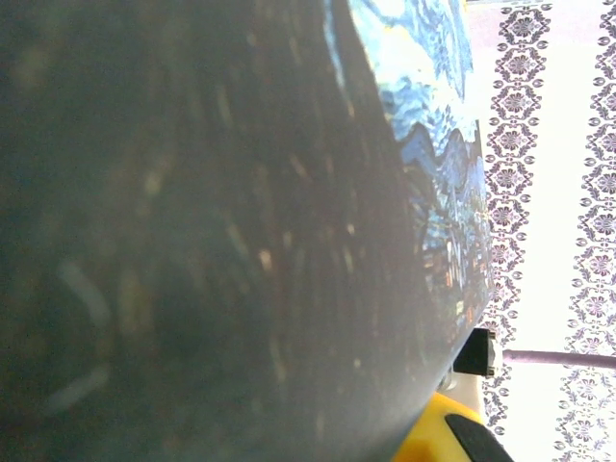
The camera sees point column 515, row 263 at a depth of 57.8 cm.
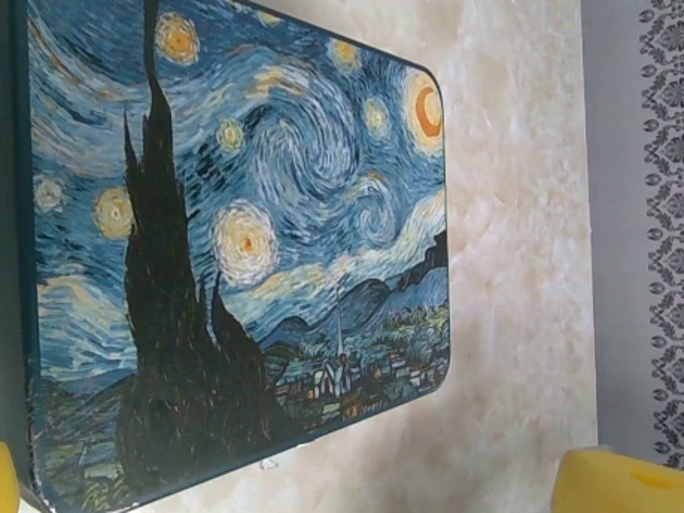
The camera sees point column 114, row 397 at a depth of 12.9 cm.
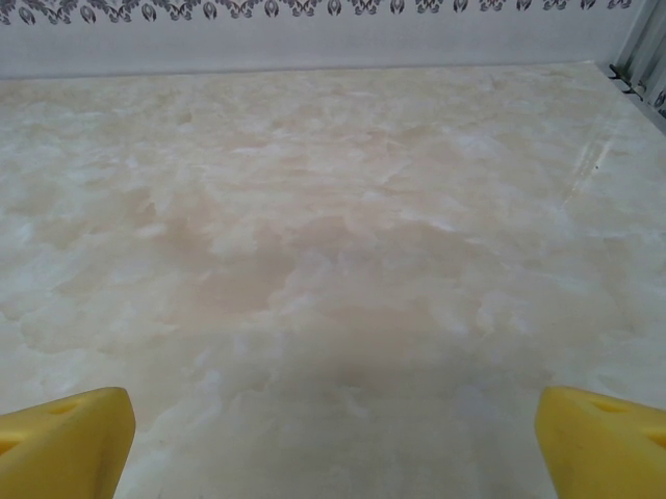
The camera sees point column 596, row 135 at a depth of 30.6 cm.
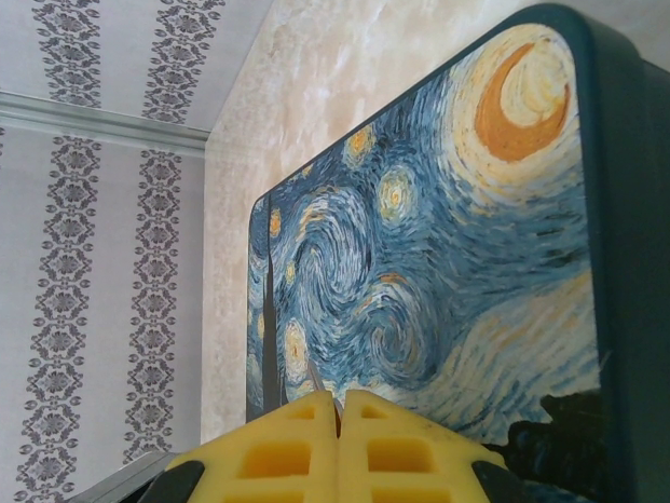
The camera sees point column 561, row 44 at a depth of 6.9 cm.
